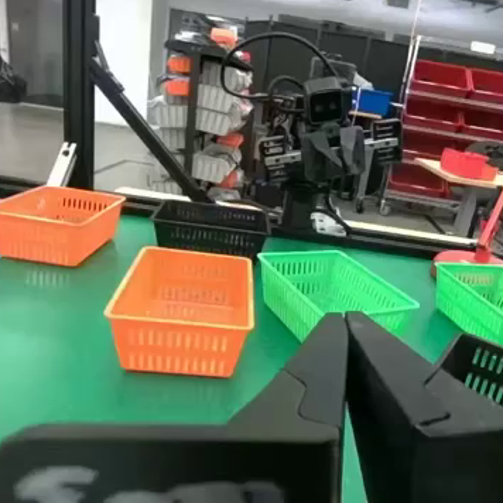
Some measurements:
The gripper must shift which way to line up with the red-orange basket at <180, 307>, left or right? Left
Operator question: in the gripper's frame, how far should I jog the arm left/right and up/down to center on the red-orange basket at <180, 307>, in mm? Left 127 millimetres; down 155 millimetres
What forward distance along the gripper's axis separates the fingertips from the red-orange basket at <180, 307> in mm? About 312 millimetres
